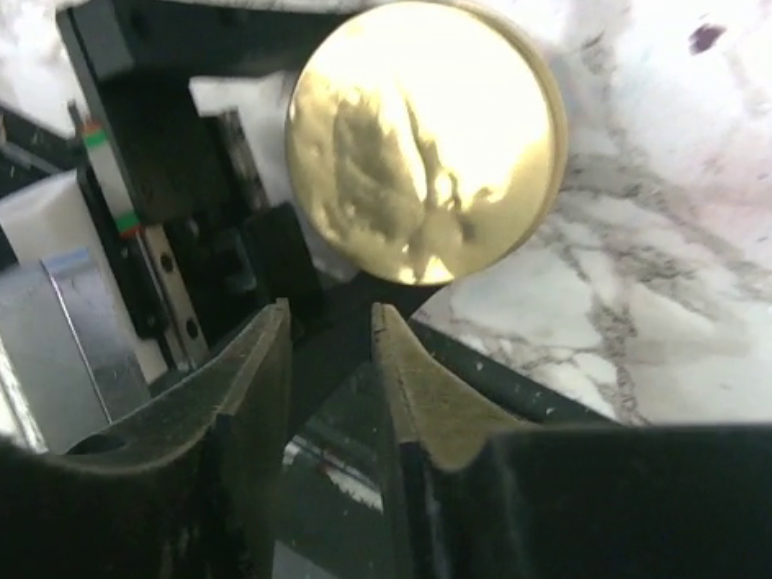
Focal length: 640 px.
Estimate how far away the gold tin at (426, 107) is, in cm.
18.3
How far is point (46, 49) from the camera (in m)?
0.315
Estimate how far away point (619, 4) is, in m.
0.212
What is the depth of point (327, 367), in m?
0.195
